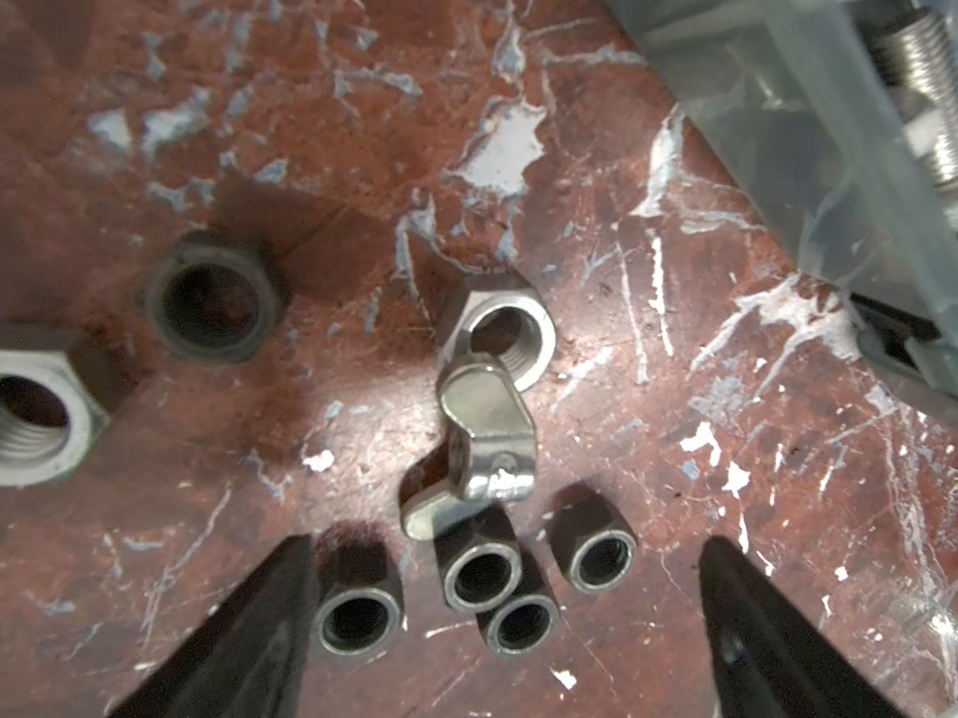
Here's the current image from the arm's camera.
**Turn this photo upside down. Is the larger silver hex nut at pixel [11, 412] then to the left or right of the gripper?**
Right.

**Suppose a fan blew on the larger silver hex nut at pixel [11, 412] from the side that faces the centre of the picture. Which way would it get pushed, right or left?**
Left.

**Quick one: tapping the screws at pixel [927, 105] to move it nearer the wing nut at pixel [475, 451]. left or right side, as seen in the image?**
Right.

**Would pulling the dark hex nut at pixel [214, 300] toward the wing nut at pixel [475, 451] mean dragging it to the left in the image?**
No.

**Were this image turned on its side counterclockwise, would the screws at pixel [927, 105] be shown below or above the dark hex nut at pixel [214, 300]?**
Above.

